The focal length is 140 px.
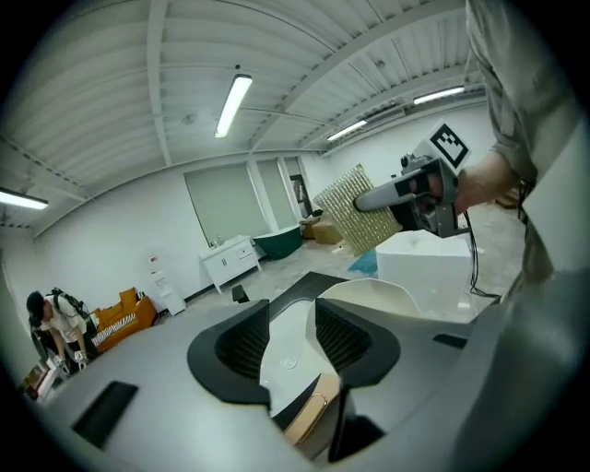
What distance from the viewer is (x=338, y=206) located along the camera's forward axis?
0.204m

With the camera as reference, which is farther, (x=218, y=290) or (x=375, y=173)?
(x=375, y=173)

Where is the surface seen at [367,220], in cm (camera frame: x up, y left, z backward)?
(1.8, -11.0, -19.5)

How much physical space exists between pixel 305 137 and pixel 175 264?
15.106 feet

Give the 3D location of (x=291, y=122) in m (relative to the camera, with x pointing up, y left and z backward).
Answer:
(2.459, 0.046, -2.621)

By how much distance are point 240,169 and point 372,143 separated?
405.5 cm

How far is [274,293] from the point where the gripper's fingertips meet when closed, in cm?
213.0

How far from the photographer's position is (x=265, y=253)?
11.583 feet

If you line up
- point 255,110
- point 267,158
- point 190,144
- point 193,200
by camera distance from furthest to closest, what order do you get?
point 267,158 → point 193,200 → point 190,144 → point 255,110

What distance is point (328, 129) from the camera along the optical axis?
3058 mm

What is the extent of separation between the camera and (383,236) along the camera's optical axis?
0.196 metres

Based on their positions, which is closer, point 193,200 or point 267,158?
point 193,200

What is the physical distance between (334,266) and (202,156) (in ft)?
11.215

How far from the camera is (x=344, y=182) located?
0.196 metres

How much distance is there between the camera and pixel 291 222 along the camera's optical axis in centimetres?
426.5

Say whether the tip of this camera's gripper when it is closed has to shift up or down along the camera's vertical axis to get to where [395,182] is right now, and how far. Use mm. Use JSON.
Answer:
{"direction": "up", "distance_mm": 119}

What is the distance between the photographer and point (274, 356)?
14.68 inches

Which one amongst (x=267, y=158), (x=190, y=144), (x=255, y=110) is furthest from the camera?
(x=267, y=158)

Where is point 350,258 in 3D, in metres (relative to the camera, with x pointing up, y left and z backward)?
(-0.448, -0.972, -2.257)

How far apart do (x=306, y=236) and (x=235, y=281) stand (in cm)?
222.4

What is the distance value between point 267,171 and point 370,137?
3387mm

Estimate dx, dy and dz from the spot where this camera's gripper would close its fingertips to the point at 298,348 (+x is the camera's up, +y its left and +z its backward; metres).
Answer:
(-0.337, -0.007, -0.279)

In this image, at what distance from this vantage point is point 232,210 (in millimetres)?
3186

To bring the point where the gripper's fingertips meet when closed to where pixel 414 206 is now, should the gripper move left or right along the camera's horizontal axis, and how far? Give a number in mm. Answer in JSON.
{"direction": "right", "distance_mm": 189}

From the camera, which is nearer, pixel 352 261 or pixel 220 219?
pixel 352 261

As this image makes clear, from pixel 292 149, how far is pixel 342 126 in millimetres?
1569

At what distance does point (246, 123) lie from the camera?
2.211m
